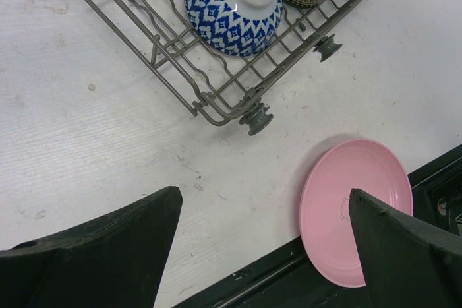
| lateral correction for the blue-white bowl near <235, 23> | left |
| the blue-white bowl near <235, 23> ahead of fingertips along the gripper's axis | 22 centimeters |
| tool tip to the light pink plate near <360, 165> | 29 centimeters |
